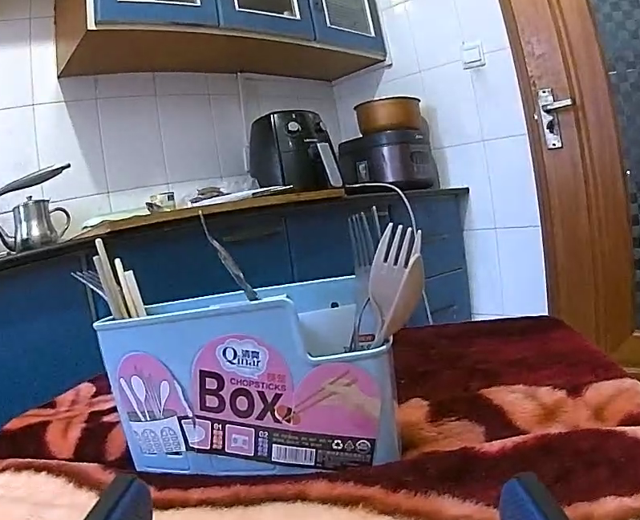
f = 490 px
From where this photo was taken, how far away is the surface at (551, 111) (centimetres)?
The surface at (551, 111) sits about 127.7 centimetres away.
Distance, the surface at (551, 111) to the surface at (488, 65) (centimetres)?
My estimate is 31.3 centimetres.
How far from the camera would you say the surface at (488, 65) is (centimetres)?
That's 148.1 centimetres.
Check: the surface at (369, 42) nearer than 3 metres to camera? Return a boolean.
True
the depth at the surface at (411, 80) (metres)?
It's about 1.706 metres away.
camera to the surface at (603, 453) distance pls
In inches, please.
Its depth is about 8.7 inches.
